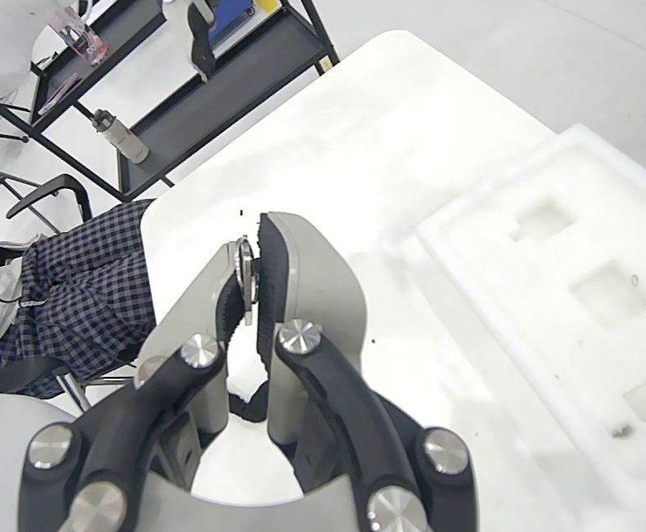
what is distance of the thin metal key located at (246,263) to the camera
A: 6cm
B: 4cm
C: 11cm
C
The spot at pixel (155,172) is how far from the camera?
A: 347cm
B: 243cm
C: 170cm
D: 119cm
D
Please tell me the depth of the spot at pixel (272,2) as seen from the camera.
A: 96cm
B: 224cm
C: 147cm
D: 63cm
B
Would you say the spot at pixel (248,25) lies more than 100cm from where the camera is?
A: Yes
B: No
A
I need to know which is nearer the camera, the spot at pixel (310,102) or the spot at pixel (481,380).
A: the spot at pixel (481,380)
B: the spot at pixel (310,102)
A
